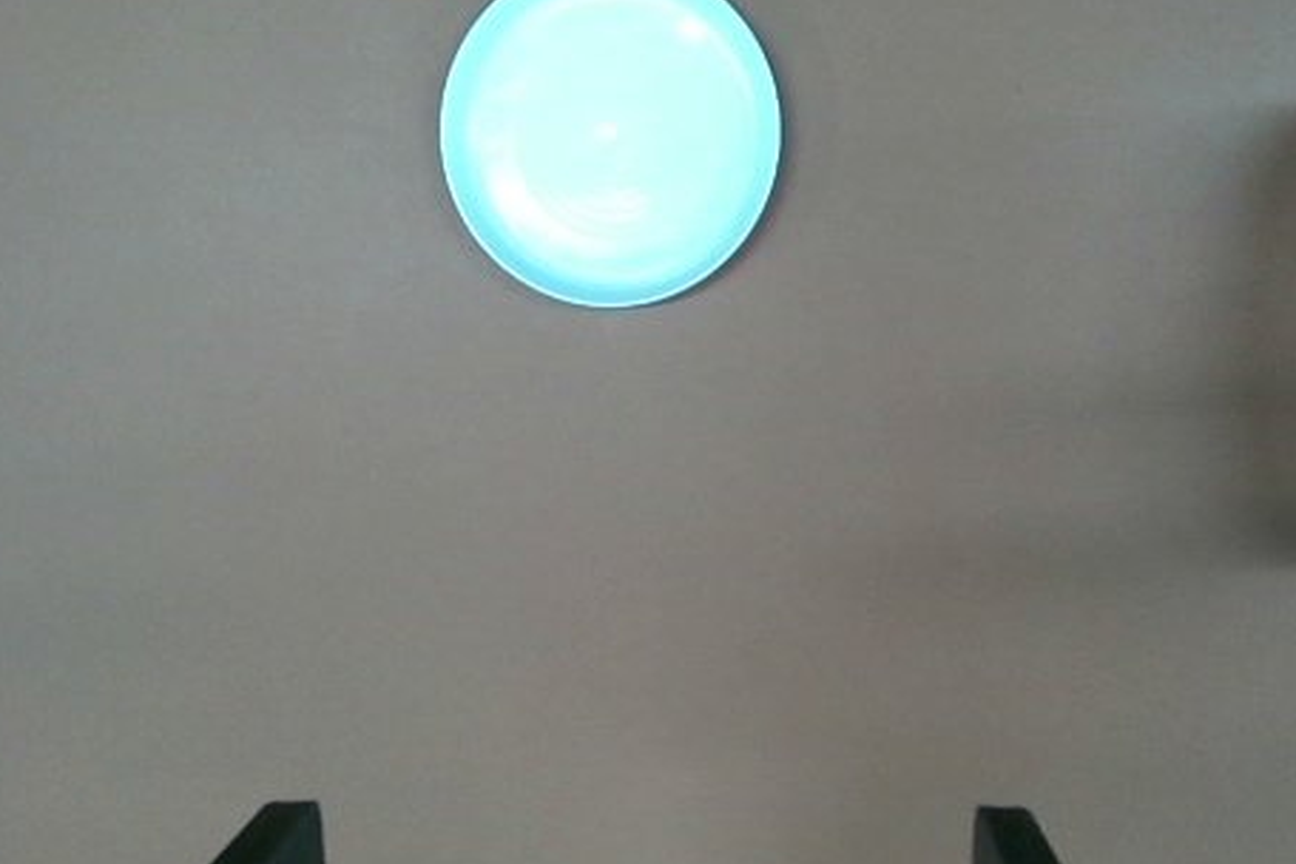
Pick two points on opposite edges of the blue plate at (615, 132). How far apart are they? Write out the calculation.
Real size ≈ 18.7 cm
Opposite edges: (439, 132), (783, 132)
Size in pixels = 783 − 439 = 344 px
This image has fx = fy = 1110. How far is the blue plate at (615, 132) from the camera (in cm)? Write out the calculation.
Depth = focal length × real size ÷ size in pixels = 1110 × 18.7 ÷ 344 = 60.3 cm
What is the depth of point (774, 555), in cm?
64.0
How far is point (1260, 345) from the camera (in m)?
0.606
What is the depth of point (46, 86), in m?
0.624
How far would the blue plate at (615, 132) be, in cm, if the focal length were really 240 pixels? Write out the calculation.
Depth = focal length × real size ÷ size in pixels = 240 × 18.7 ÷ 344 = 13.0 cm
